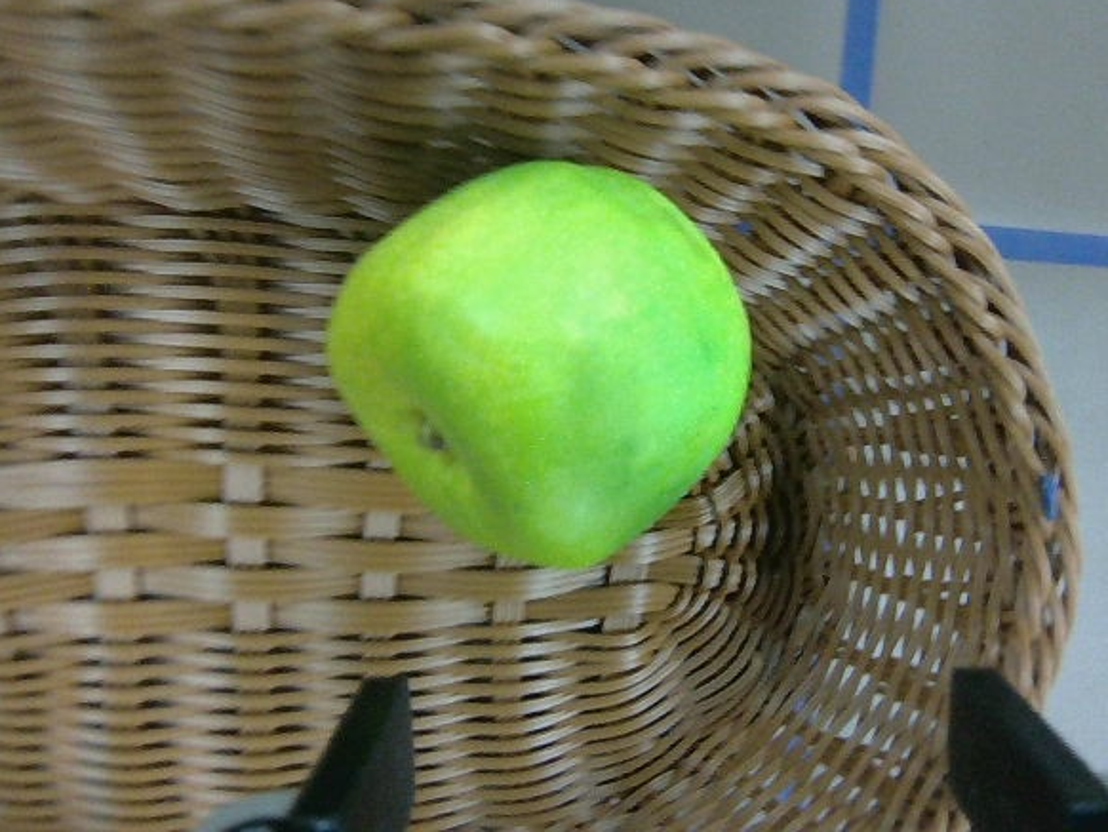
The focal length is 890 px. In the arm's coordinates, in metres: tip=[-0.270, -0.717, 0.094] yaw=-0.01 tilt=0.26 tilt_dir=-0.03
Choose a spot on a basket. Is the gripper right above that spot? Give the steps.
Basket: pixel (227, 33)
Going straight down, the gripper lands at: (570, 547)
Error right in the picture ~ -0.072 m
Error up in the picture ~ 0.120 m
Picture right, in the arm's axes = (cos(yaw), sin(yaw)) = (cos(-0.01), sin(-0.01)) = (1.000, -0.010)
Picture up, in the arm's axes = (-sin(yaw), cos(yaw)) = (0.010, 1.000)
Move = error right * picture right + error up * picture up = -0.072 * (1.000, -0.010) + 0.120 * (0.010, 1.000) = (-0.071, 0.121) m
New position = tip + move = (-0.270, -0.717) + (-0.071, 0.121) = (-0.341, -0.596) m
Length of the move = sqrt((-0.071)**2 + 0.121**2) = 0.140 m
Lined up (within 0.02 m)? 0.140 >= 0.02, so no
